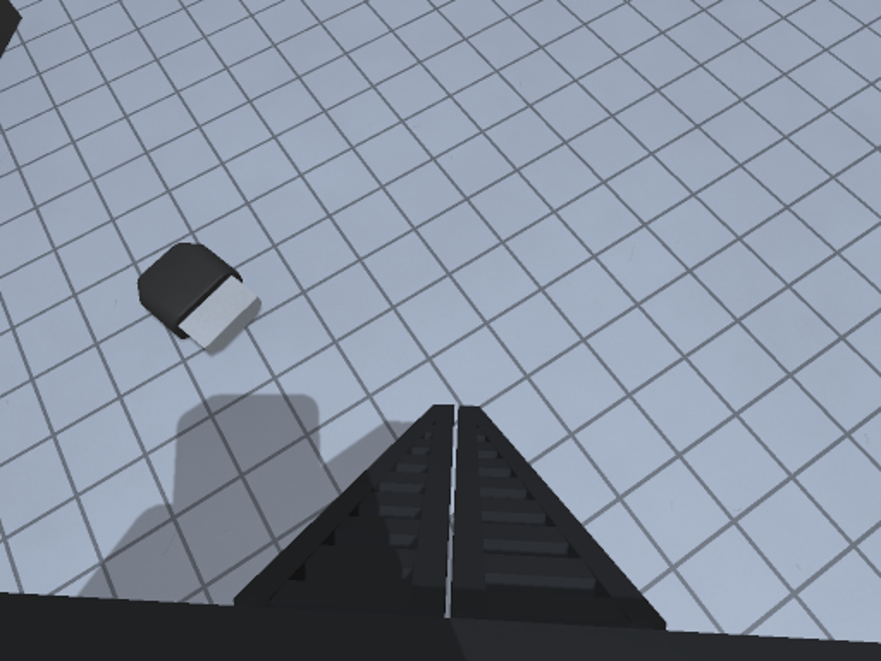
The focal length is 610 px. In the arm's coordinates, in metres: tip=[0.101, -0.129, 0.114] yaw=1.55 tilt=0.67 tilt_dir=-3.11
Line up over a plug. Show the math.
Plug: at (198, 296)
Going straight down, the gripper lands at: (459, 484)
Gap right in the image ≈ -0.080 m
Gap up in the image ≈ 0.049 m
Image right, in the arm's axes = (cos(yaw), sin(yaw)) = (cos(1.55), sin(1.55)) = (0.021, 1.000)
Image up, in the arm's axes = (-sin(yaw), cos(yaw)) = (-1.000, 0.021)
Move = gap right × image right + gap up × image up = -0.080 × (0.021, 1.000) + 0.049 × (-1.000, 0.021) = (-0.051, -0.079) m
New position = tip + move = (0.101, -0.129) + (-0.051, -0.079) = (0.050, -0.208) m
Distance to move = √((-0.051)² + (-0.079)²) = 0.094 m
Already lined up (within 0.02 m)? 0.094 ≥ 0.02, so no
